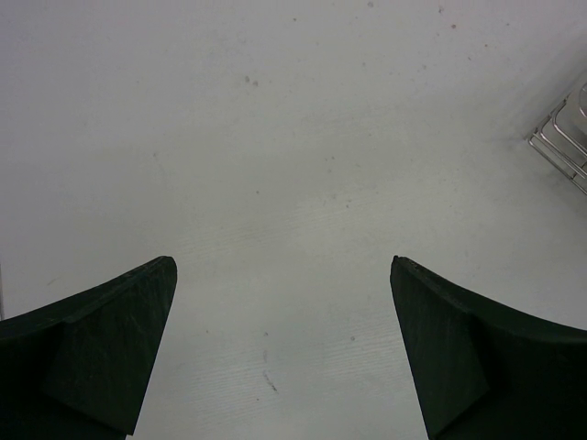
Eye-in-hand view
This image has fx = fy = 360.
- What's the camera depth reading for pixel x=468, y=152?
- 16 inches
- Is pixel x=519, y=367 farther from the camera than pixel x=376, y=293, or is it the other way around?
- pixel x=376, y=293
- depth of pixel x=304, y=378
- 15 inches
- Need depth of pixel x=130, y=131 from the camera.
- 16 inches
- How much is the distance from pixel x=519, y=367 to pixel x=49, y=213?
- 18 inches
- What's the camera's distance to pixel x=4, y=284?
- 15 inches
- What's the z-distance of pixel x=49, y=213 from the camera?
- 15 inches
